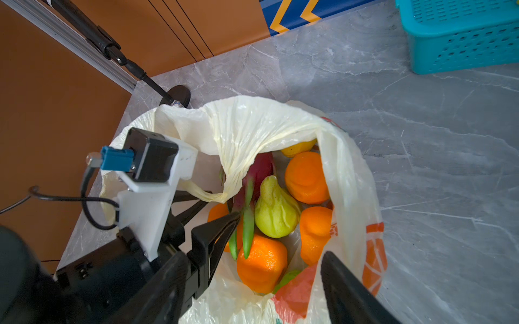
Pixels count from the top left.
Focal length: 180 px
* **depth at the teal basket:** 215 millimetres
* **the green fruit @ (278, 211) width, estimated:** 63 millimetres
* **the teal basket @ (462, 34)–the green fruit @ (278, 211) distance:** 298 millimetres
